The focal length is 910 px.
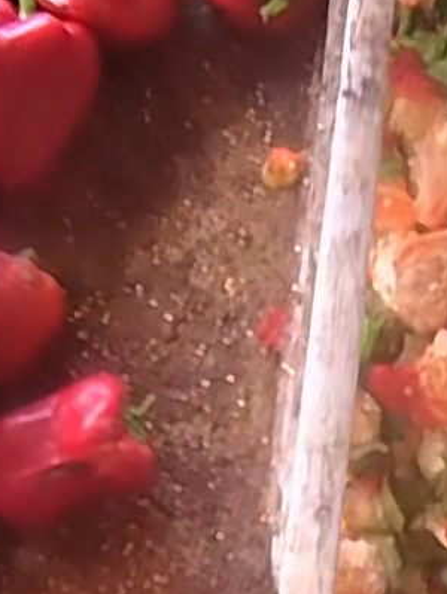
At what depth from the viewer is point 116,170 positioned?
59.8cm

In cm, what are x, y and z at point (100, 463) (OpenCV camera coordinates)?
(-7.3, 9.9, 55.2)

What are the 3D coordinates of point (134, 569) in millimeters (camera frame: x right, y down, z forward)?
(-51, 157, 543)

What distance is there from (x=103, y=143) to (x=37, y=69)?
0.238ft

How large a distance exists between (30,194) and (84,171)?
0.127 feet

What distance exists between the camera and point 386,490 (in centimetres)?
40.2

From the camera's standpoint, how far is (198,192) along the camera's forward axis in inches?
23.81

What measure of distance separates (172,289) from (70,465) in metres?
0.127

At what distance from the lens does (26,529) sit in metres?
0.542

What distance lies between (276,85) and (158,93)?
8.0cm

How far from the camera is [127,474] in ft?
1.819

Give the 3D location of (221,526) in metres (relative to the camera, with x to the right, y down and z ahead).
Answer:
(-0.001, 0.136, 0.556)

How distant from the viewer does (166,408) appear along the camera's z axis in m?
0.574

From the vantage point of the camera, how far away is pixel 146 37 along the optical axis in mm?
584

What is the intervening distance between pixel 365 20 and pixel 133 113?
304 mm

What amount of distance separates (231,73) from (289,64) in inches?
1.61

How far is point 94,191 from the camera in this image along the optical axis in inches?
23.15

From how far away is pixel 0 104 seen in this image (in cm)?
54.4
